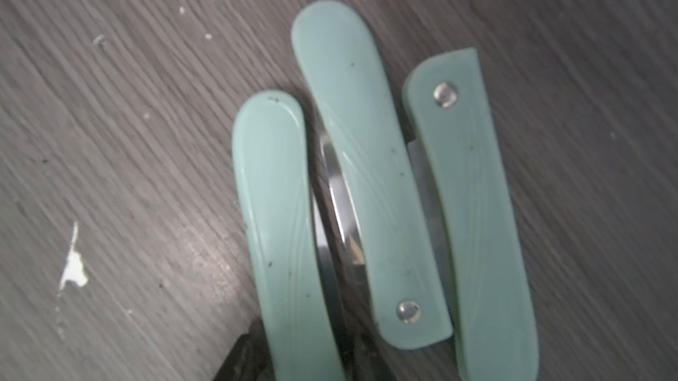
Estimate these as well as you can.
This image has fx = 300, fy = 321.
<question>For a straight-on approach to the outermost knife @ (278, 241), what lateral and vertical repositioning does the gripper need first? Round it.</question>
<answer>Left: 1 centimeter; up: 4 centimeters.</answer>
